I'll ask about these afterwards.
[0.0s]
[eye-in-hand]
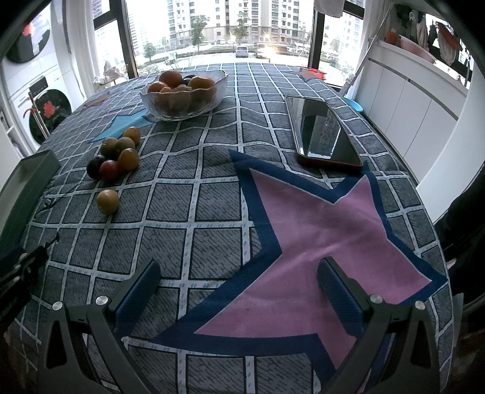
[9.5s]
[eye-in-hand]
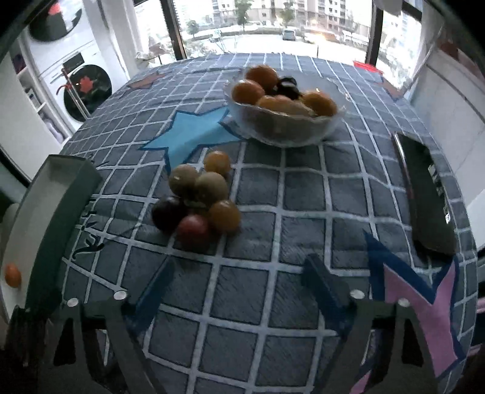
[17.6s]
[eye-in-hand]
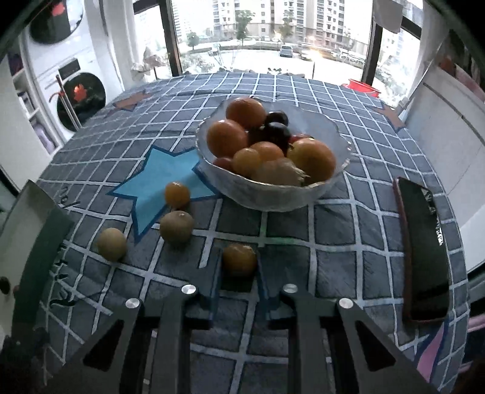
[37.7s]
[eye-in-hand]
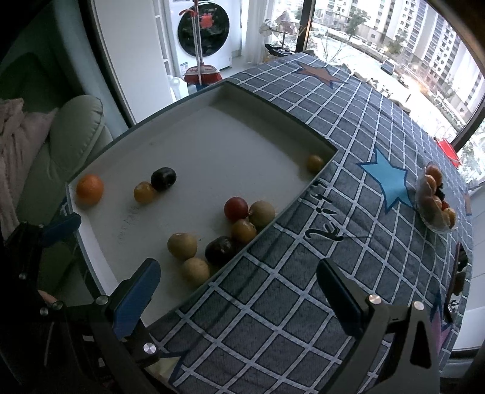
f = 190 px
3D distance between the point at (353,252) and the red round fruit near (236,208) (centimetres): 14.0
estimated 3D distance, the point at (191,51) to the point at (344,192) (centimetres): 137.6
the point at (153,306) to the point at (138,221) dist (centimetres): 9.0
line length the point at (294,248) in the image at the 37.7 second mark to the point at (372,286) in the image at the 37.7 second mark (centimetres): 11.1
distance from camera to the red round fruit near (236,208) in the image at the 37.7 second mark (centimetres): 17.1
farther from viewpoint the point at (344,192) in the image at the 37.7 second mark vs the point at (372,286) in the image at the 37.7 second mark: point at (344,192) in the image at the 37.7 second mark
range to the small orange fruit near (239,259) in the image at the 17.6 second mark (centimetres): 11.1
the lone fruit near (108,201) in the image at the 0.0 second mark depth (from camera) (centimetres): 12.6
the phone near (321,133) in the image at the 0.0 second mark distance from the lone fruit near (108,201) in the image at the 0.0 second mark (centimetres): 22.7
